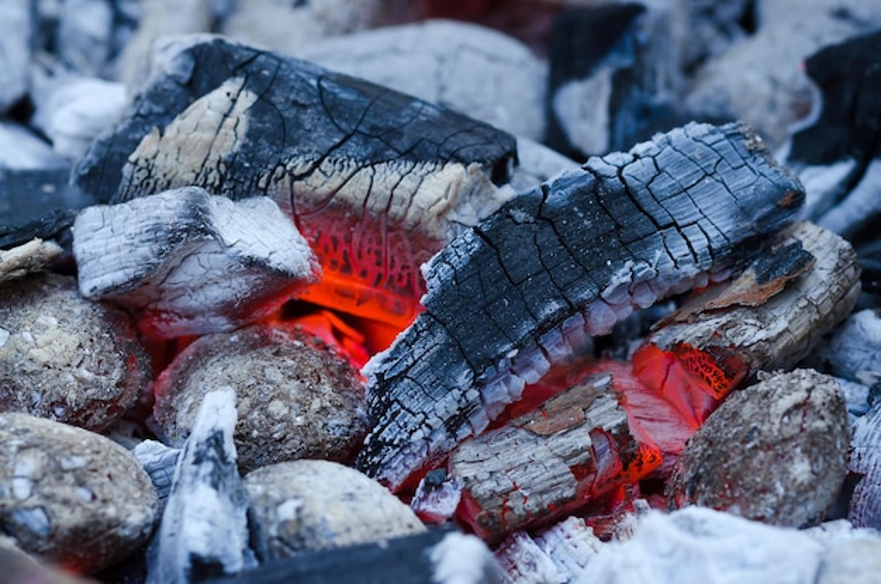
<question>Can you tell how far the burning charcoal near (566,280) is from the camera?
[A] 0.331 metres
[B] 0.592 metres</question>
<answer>[A] 0.331 metres</answer>
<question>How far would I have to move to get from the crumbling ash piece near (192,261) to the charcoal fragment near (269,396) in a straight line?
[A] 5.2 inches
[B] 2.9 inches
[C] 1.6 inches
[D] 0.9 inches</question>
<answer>[C] 1.6 inches</answer>
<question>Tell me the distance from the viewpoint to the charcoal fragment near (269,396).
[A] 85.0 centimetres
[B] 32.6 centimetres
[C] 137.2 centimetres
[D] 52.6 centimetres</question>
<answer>[B] 32.6 centimetres</answer>
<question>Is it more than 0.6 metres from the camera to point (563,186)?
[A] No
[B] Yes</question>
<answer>[A] No</answer>
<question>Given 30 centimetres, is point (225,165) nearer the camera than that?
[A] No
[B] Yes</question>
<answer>[A] No</answer>
